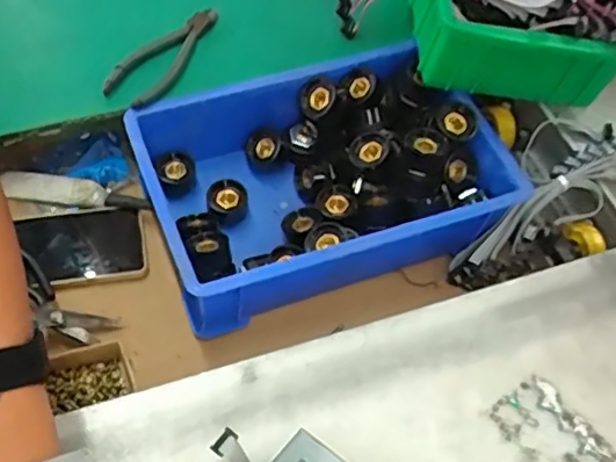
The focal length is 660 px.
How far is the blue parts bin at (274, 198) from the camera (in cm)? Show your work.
Edges: (161, 233), (487, 120)
Real size ~ 31.0 cm
Size in the image = sqrt((487 - 161)**2 + (233 - 120)**2) = 345 px
Distance from the camera = focal length * real size / size in the image = 660 * 31.0 / 345 = 59.3 cm
